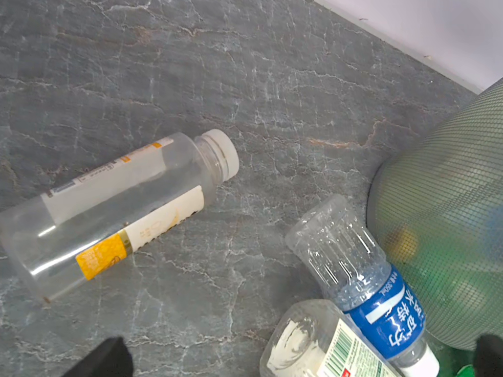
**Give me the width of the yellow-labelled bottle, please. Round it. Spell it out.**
Two inches.

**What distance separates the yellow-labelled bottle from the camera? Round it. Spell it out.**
Eight inches.

